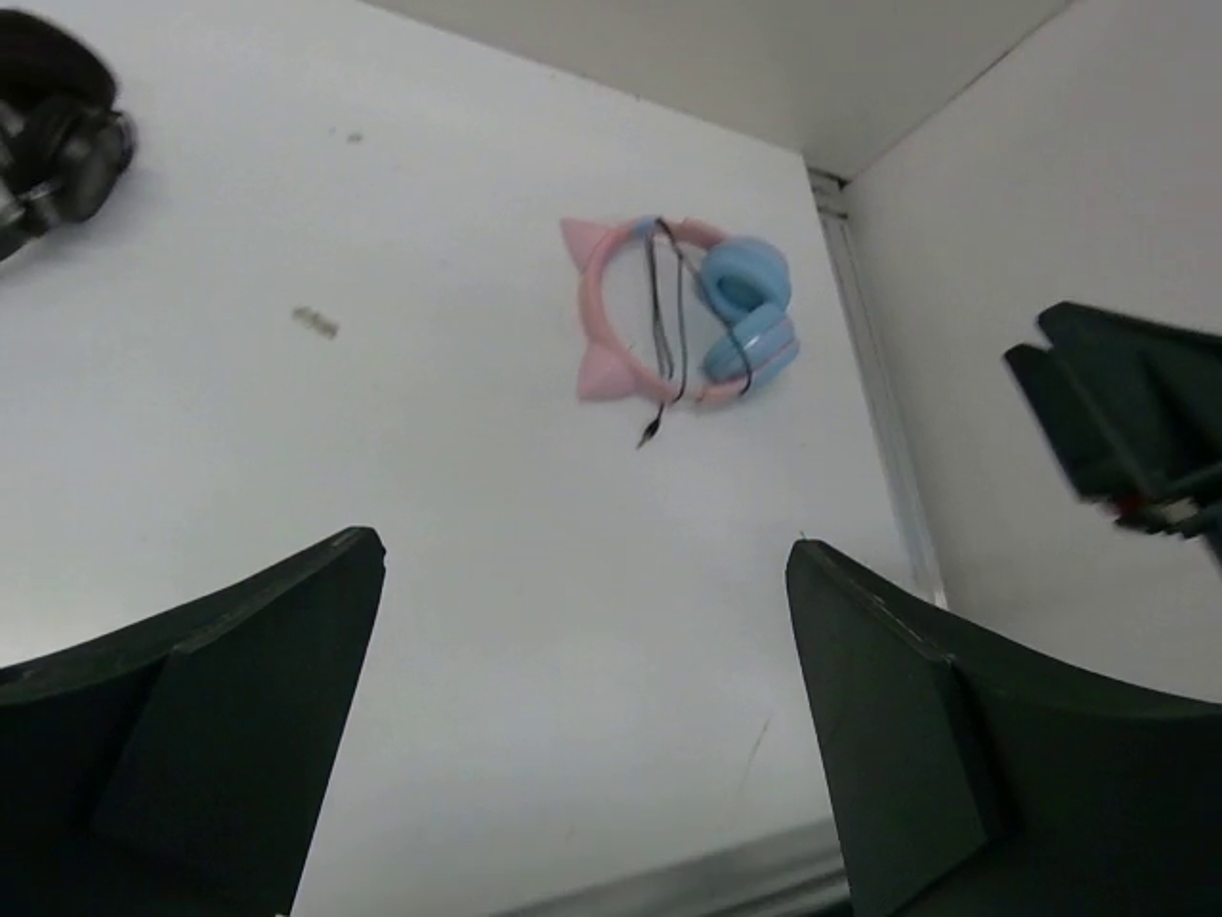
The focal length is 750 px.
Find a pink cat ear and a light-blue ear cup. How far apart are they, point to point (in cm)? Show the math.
Pink cat ear: pixel (604, 381), depth ≈ 60.3 cm
Light-blue ear cup: pixel (745, 272), depth ≈ 65.8 cm
Difference in the image plane ≈ 16.0 cm
Depth difference = 65.8 - 60.3 = 5.5 cm
Straight-line distance = √(difference in the image plane² + depth difference²) = √(16.0² + 5.5²) = 16.9 cm
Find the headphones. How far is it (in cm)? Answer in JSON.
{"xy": [69, 151], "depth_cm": 40.5}
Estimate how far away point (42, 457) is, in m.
0.403
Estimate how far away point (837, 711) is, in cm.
11.7
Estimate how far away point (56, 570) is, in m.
0.390
